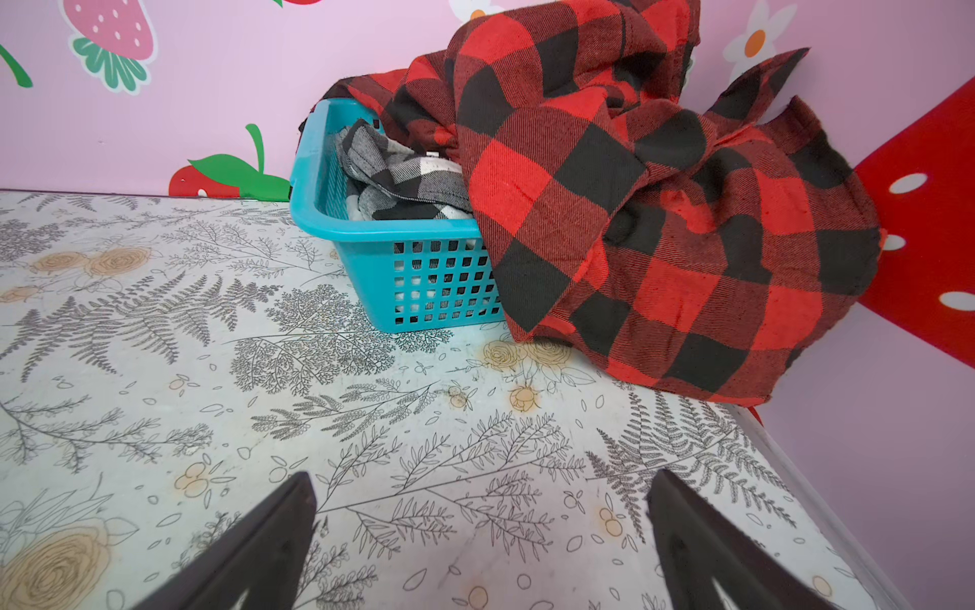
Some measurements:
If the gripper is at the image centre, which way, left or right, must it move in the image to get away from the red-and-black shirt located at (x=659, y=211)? left
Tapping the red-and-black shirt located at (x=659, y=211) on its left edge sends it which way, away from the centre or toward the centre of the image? away from the centre
